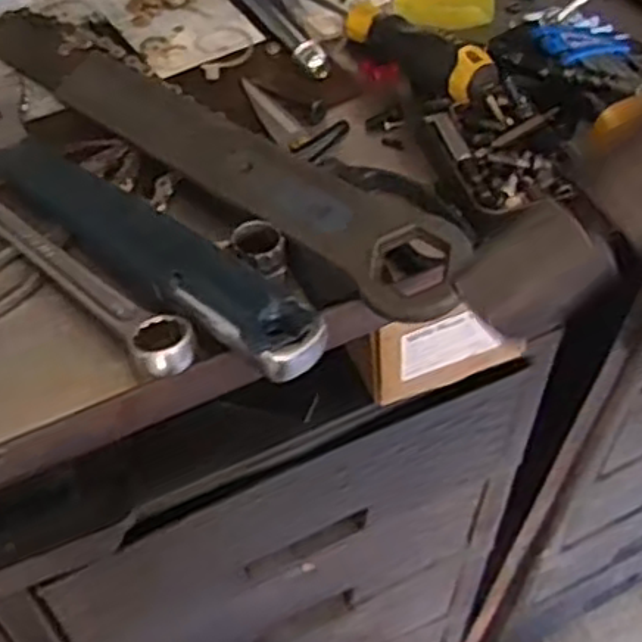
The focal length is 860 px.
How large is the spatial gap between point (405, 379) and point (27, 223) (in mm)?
221

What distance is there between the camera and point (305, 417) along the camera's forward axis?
1.578ft

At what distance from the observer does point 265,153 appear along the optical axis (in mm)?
400

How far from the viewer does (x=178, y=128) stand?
0.422 metres

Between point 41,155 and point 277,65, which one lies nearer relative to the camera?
point 41,155

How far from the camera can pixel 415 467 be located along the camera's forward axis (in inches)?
22.59

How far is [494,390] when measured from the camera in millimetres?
546

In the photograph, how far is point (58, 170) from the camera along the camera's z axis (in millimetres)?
412

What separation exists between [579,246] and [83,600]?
0.406 m

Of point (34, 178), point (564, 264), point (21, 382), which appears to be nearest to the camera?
point (564, 264)

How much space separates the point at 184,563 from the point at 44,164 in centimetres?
25.0

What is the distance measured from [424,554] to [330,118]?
0.400m

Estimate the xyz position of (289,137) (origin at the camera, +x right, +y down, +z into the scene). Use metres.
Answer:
(-0.017, -0.097, 0.450)

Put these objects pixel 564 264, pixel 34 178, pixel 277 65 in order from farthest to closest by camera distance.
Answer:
1. pixel 277 65
2. pixel 34 178
3. pixel 564 264

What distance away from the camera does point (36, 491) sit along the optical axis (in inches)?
16.18

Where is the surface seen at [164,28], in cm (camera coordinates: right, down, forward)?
(-9.8, -18.4, 52.1)

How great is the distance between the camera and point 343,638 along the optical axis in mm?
787

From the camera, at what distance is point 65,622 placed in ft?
1.633

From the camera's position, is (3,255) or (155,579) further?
(155,579)

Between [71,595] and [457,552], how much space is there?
0.380 m

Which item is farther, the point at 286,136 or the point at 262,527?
the point at 262,527

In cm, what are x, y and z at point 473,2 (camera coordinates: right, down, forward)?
(9.4, -19.6, 52.2)

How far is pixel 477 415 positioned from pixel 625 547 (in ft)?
1.912
